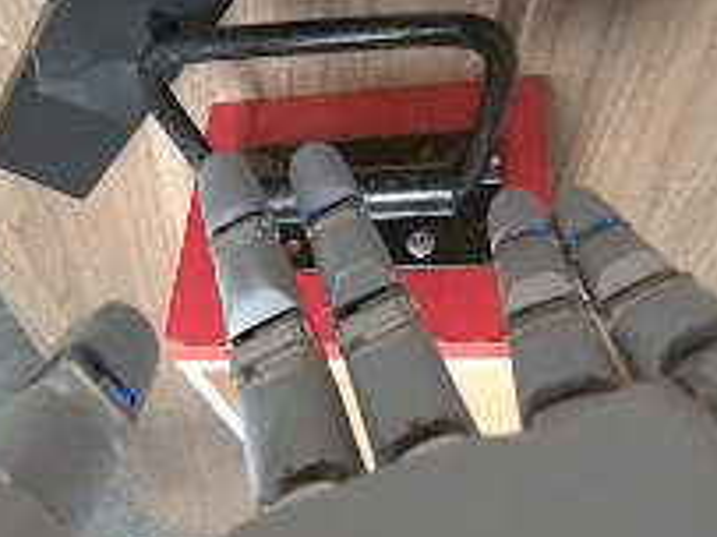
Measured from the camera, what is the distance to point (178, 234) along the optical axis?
13.76 inches

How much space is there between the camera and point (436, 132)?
248 mm

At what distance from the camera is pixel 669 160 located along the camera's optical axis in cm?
28.6

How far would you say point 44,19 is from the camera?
0.215 meters

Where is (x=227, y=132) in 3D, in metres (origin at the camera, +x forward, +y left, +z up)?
(0.268, 0.045, 0.043)

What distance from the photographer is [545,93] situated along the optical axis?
0.261 metres

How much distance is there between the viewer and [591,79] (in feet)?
0.836

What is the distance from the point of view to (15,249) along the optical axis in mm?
371

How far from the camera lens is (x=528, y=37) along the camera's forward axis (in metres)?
0.243

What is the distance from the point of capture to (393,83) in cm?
25.8
